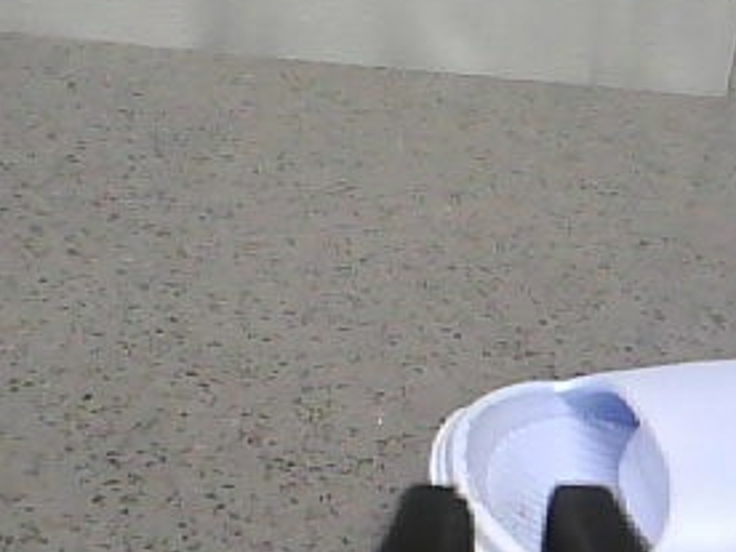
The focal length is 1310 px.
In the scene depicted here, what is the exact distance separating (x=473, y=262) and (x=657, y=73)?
0.217m

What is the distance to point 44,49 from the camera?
58.3 centimetres

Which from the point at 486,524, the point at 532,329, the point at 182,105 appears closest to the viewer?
the point at 486,524

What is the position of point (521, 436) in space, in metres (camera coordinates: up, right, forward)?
(-0.040, 0.039, 0.332)

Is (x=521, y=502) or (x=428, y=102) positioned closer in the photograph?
(x=521, y=502)

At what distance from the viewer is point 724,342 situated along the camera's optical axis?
1.434 feet

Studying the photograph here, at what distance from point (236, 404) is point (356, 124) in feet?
0.673

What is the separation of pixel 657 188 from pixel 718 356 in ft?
0.406

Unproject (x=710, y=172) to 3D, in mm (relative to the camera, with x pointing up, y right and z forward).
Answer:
(45, 149, 559)

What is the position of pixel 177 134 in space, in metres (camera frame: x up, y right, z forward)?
(0.056, -0.074, 0.527)

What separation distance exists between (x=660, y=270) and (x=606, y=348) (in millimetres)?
63

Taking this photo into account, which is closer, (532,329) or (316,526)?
(316,526)

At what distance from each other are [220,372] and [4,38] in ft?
0.859

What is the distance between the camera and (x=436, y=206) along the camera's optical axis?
1.640ft

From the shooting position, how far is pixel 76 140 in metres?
0.512

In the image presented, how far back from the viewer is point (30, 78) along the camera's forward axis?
1.819 ft

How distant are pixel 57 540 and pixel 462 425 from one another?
0.327ft

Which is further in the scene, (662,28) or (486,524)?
(662,28)

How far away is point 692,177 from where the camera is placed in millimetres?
551

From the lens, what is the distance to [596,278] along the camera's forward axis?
1.526 feet

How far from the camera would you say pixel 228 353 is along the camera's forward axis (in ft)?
1.322

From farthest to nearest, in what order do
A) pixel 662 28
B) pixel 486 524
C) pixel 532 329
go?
pixel 662 28, pixel 532 329, pixel 486 524

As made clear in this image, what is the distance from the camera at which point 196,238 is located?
46.0cm
